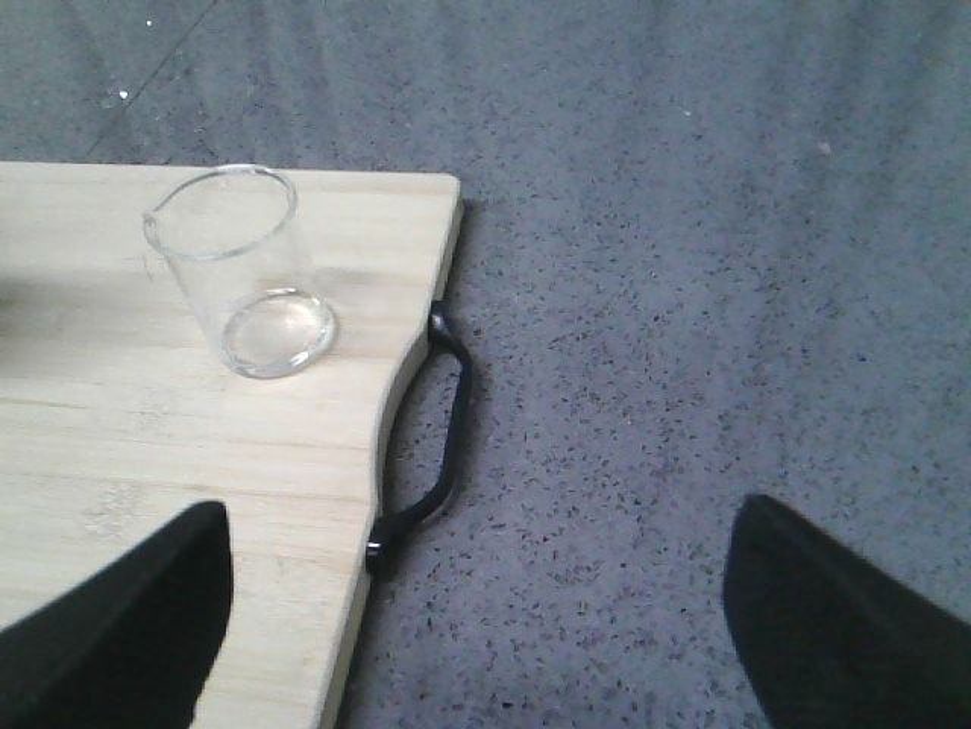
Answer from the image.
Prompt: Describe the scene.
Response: A light wooden board or tray with a black handle on its side sits on a dark speckled surface. An empty clear glass cup stands on the wood, and two dark, blurry gripper fingers show at the lower edges of the view.

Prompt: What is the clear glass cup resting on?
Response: The clear glass cup is on a light wooden board.

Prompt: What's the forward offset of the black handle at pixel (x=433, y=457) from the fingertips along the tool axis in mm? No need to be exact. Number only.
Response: 132

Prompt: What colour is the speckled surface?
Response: Dark bluish grey

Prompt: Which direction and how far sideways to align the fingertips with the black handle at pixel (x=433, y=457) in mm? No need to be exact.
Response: left by 19

